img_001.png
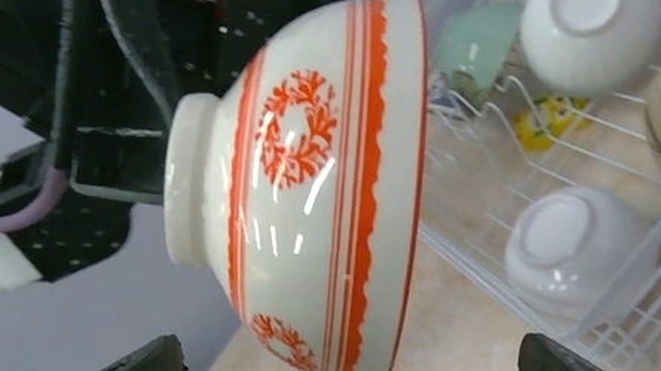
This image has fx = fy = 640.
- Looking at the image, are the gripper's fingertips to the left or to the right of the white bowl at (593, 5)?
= left
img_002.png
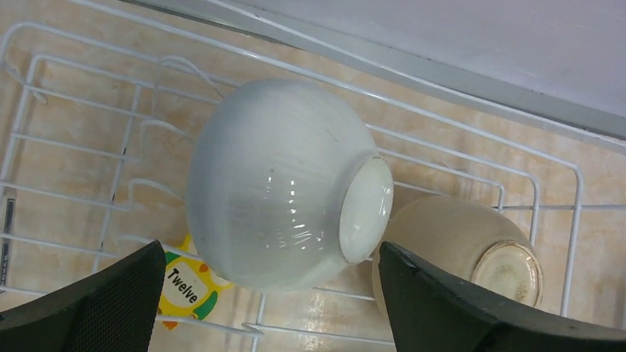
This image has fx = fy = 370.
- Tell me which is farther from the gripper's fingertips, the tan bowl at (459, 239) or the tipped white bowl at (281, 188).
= tan bowl
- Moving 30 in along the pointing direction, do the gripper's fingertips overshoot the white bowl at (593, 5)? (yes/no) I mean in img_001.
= yes
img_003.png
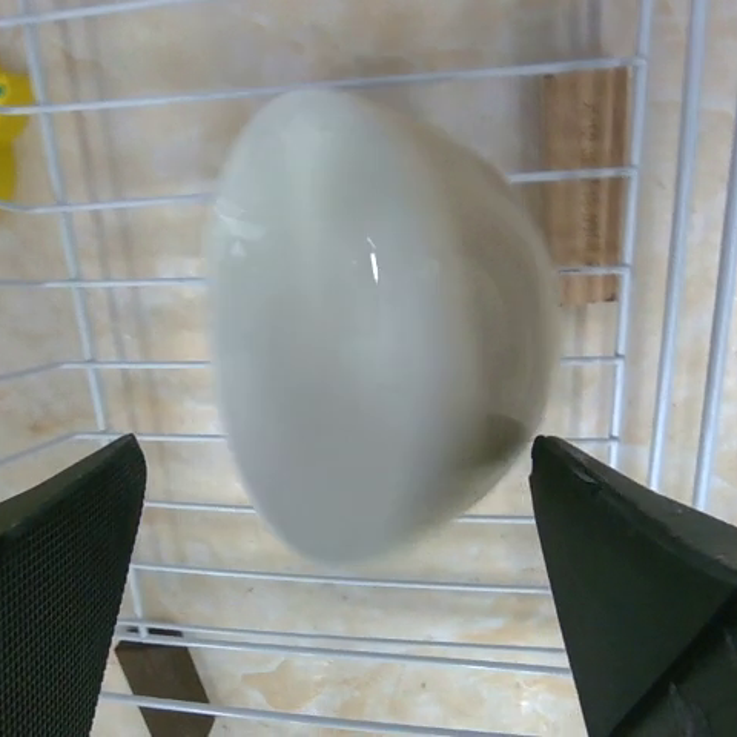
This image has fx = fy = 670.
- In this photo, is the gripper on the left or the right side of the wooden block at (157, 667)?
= right
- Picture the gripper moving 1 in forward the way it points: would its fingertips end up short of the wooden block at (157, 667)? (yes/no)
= no
